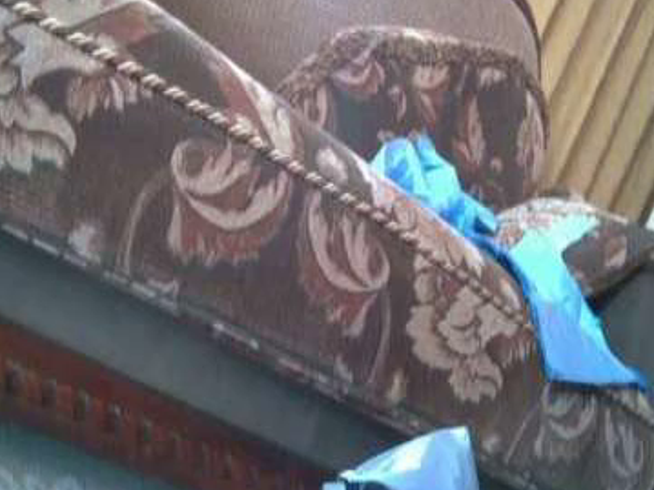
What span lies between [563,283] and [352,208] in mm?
660

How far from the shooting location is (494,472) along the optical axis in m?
0.868

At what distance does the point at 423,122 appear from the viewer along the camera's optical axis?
4.812 feet

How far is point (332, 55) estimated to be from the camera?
1.373 meters

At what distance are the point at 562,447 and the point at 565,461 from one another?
0.023m

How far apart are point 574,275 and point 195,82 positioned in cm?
89.8

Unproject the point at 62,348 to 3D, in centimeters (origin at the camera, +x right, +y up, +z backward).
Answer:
(-31.0, -9.2, -68.9)

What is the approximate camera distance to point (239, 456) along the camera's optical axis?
2.604ft

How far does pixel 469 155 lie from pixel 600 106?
1606 millimetres

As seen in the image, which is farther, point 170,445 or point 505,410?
point 505,410

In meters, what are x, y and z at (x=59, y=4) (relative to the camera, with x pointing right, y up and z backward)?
(-0.252, 0.169, -0.571)

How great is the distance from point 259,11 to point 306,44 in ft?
0.450

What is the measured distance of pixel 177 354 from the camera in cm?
73.9

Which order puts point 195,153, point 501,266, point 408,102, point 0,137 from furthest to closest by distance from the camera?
point 408,102
point 501,266
point 195,153
point 0,137

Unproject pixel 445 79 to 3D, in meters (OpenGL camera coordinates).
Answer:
(0.298, 0.311, -1.519)

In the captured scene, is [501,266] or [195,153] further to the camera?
[501,266]

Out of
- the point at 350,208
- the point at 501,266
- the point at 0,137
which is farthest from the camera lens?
the point at 501,266

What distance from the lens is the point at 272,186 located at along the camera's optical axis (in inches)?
26.28

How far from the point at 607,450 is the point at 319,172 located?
0.632 meters

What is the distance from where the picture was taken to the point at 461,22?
1819 mm

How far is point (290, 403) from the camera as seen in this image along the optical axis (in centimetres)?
81.3

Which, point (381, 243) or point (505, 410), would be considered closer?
point (381, 243)

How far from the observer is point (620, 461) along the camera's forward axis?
99.0 cm
